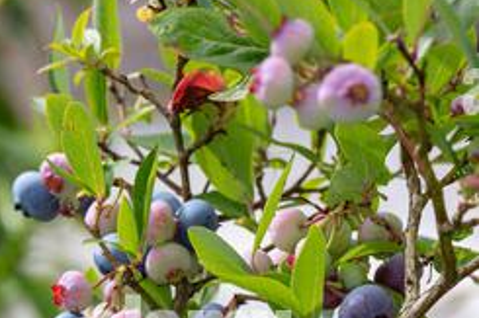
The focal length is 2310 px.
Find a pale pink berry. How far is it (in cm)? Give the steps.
Position in the image: (350, 94)
Opposite edges: (319, 98), (380, 88)
Apparent size = sqrt((380 - 319)^2 + (98 - 88)^2) = 62 px
Real size ≈ 1.4 cm
Distance from the camera = focal length * real size / apparent size = 2310 * 1.4 / 62 = 52.2 cm
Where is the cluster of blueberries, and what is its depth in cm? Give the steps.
Position in the image: (321, 88)
Opposite edges: (264, 59), (374, 114)
Apparent size = sqrt((374 - 264)^2 + (114 - 59)^2) = 123 px
Real size ≈ 2.8 cm
Distance from the camera = focal length * real size / apparent size = 2310 * 2.8 / 123 = 52.6 cm
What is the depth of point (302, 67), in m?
0.535
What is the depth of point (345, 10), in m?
0.546
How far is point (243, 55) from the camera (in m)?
0.579
